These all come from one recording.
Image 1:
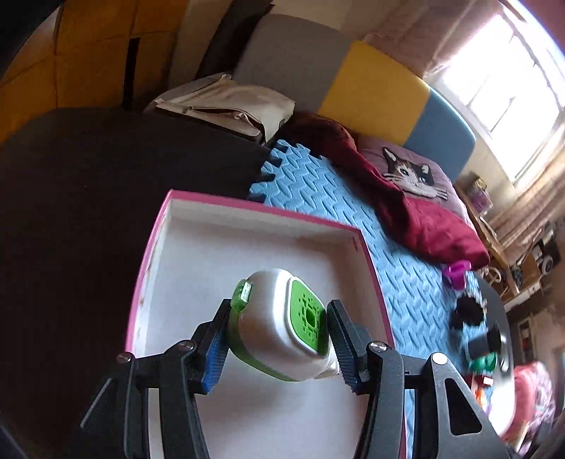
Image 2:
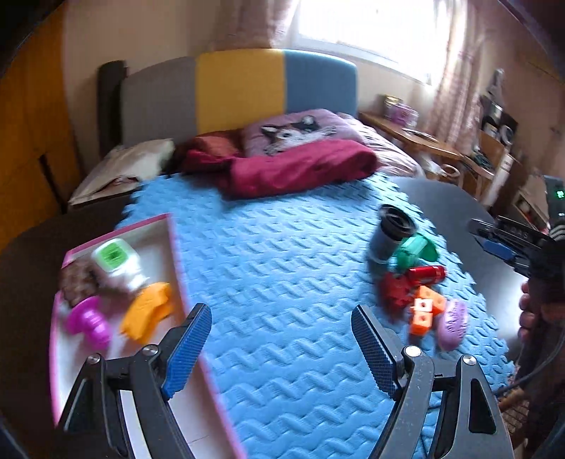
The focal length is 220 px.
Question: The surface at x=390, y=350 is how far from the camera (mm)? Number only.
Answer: 71

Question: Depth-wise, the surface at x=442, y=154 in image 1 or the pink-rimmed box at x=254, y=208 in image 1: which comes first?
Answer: pink-rimmed box at x=254, y=208 in image 1

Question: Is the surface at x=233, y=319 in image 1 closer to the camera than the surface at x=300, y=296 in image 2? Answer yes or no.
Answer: yes

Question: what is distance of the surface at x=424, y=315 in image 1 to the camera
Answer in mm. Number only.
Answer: 229

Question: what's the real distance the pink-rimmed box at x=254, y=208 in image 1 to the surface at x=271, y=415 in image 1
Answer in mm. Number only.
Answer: 165

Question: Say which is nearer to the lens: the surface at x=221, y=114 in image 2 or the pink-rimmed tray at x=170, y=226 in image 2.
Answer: pink-rimmed tray at x=170, y=226 in image 2

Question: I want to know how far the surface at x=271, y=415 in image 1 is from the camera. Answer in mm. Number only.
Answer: 117

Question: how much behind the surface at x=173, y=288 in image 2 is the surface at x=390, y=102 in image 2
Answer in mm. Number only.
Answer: 843

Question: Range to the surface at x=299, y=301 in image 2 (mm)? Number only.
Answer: 228

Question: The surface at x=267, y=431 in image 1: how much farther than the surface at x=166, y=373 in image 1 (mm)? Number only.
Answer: 52

